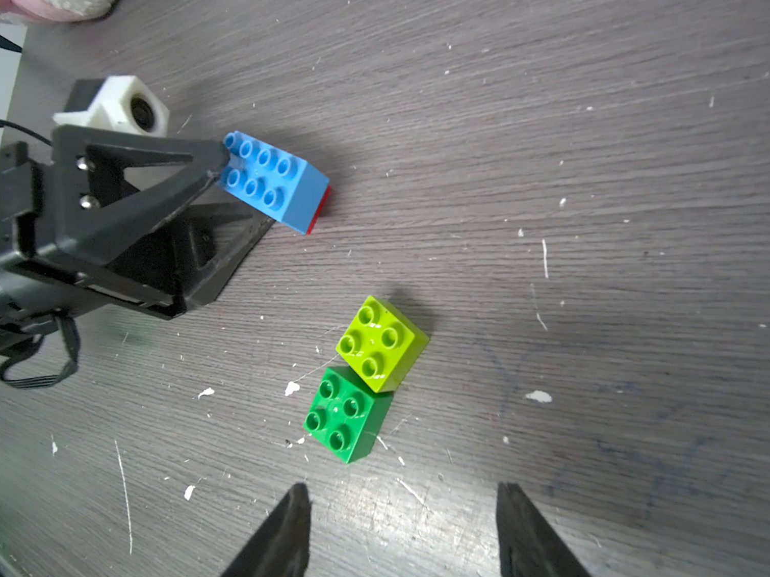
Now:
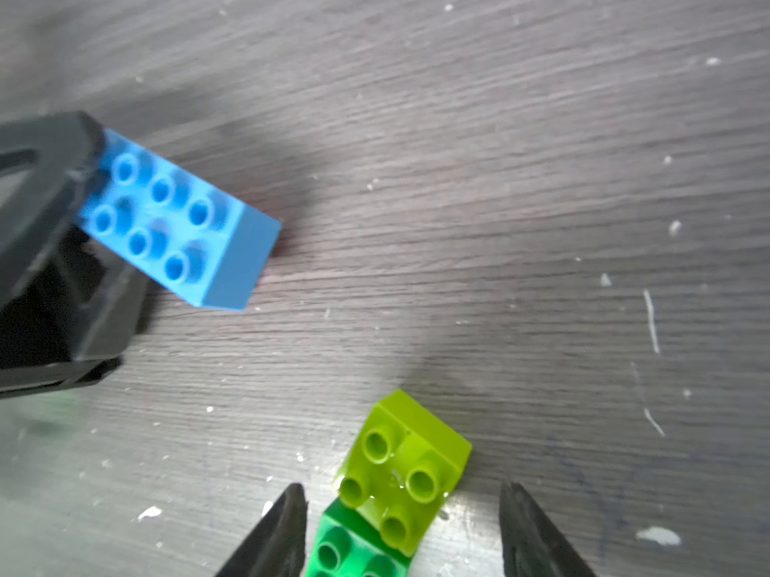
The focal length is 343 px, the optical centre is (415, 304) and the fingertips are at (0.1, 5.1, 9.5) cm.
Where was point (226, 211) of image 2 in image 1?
[297, 165]
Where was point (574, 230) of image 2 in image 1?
[505, 203]
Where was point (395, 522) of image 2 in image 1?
[370, 363]
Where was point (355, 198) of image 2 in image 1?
[377, 181]
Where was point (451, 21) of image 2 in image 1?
[447, 80]
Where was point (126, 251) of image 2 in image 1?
[244, 193]
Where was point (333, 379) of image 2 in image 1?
[347, 296]
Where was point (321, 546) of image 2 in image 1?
[322, 383]
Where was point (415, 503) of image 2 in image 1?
[383, 349]
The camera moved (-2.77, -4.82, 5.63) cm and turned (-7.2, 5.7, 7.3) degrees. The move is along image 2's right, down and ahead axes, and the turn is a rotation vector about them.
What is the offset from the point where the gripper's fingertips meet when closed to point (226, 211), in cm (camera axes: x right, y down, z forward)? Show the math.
Match in image 1: (297, 165)
Lens distortion: small, but non-square pixels can throw off triangulation
Depth ~ 9.9 cm
Right of the camera ~ -5.5 cm
Down from the camera ~ -2.5 cm
Offset = (right, down, depth) - fingertips = (-5.5, -2.5, 9.9) - (0.1, 5.1, 9.5) = (-5.6, -7.6, 0.4) cm
Between the fingers? no
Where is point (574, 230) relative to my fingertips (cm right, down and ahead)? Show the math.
Match in image 1: (505, 203)
Lens distortion: small
Without the rotation = (505, 203) rotated by (7.2, -5.7, -7.3) degrees = (456, 148)
Shift in x = 456 - 574 = -118 px
Pixels from centre = 456 - 415 = 41 px
Depth = (focal length * move right - pixels from centre * move ahead) / shift = (343 * (-2.77) - 41 * 5.63) / (-118) = (-950.11 - 230.83) / (-118) = -1180.94 / (-118) = 10.0 cm
Right of the camera ~ 4.6 cm
Down from the camera ~ -2.0 cm
Offset = (right, down, depth) - fingertips = (4.6, -2.0, 10.0) - (0.1, 5.1, 9.5) = (4.5, -7.1, 0.5) cm
Between the fingers? no
